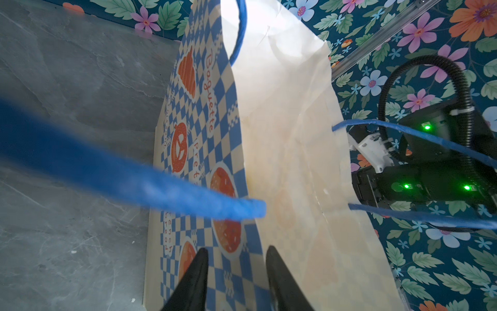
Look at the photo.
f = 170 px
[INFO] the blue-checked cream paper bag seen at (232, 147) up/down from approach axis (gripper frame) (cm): 5 up
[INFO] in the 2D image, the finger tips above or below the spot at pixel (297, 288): above
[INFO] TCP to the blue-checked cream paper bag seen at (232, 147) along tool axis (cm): 3
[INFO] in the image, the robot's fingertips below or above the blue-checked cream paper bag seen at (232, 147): below
